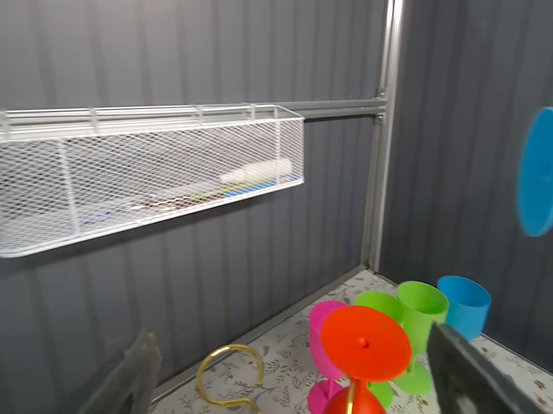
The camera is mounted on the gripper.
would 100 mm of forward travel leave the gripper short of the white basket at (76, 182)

Yes

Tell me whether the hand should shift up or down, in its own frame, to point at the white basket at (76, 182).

Down

